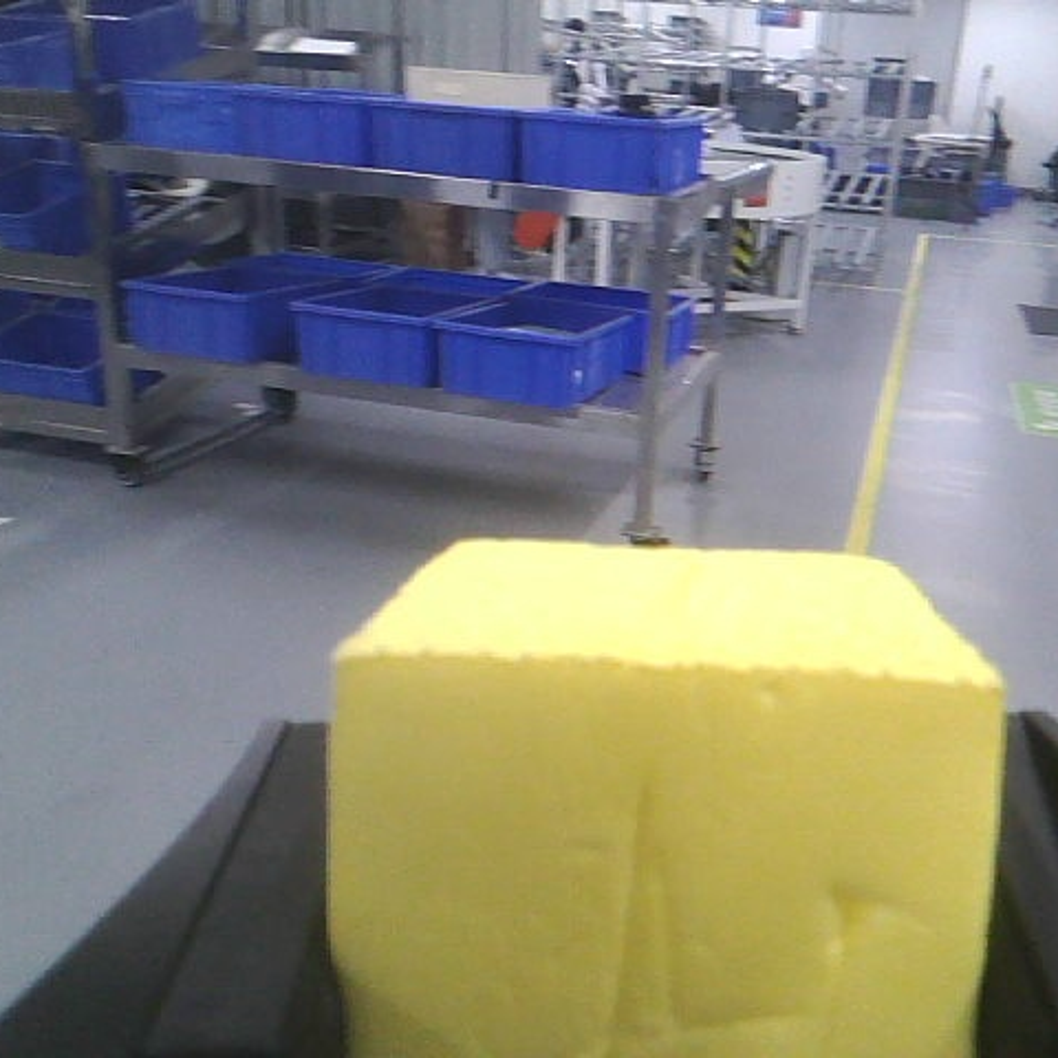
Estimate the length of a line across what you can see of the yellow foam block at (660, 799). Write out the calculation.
Actual size ≈ 4.9 cm
Endpoints: (329, 799), (999, 799)
Apparent size = 999 - 329 = 670 px
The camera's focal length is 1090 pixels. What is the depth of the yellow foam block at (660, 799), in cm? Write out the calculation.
Depth = focal length × actual size / apparent size = 1090 × 4.9 / 670 = 8.0 cm
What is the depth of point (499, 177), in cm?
230.2
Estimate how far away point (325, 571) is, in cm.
241.9
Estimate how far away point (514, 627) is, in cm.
8.1
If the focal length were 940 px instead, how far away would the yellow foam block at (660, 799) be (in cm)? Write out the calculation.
Depth = focal length × actual size / apparent size = 940 × 4.9 / 670 = 6.9 cm
